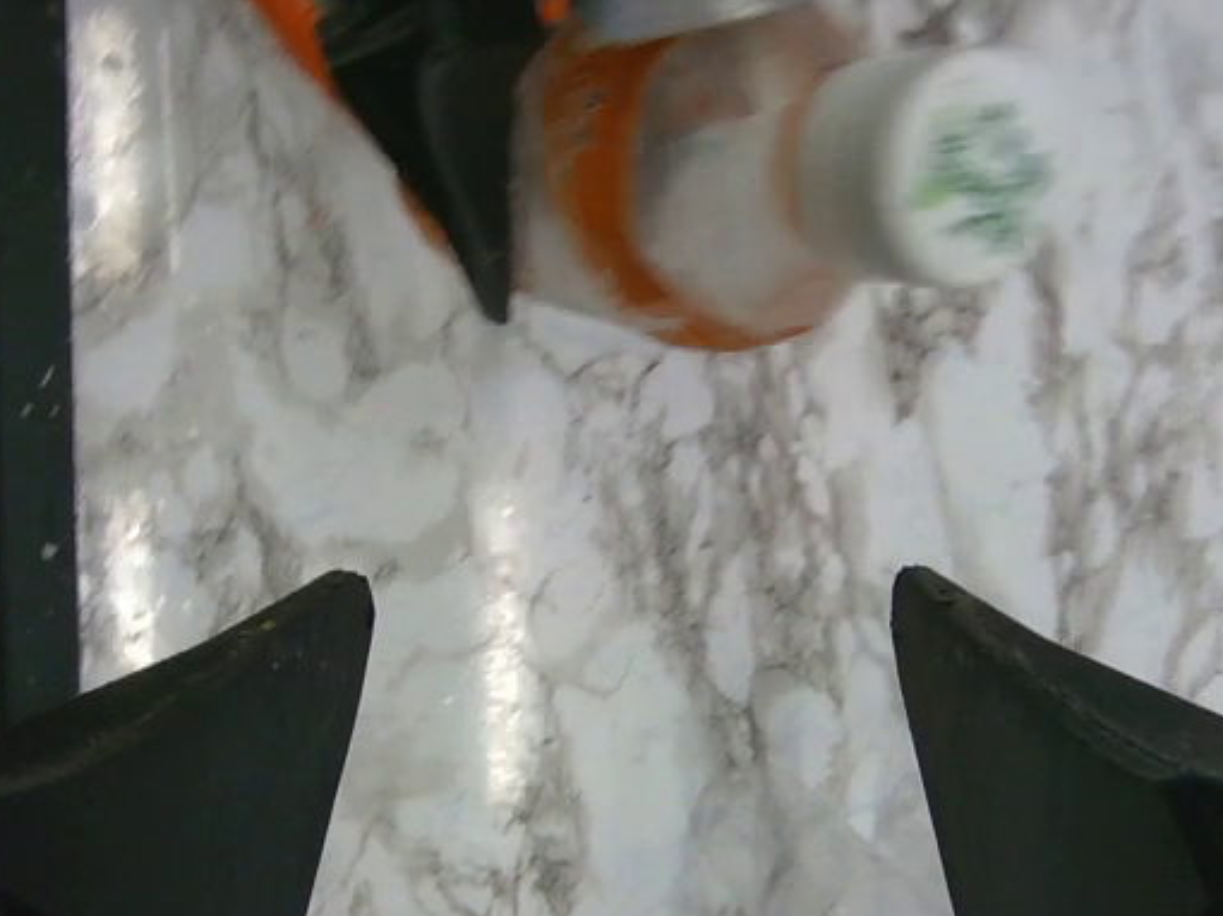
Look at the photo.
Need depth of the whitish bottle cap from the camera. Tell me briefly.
Looks like 114 mm.
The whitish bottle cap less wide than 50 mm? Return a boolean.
true
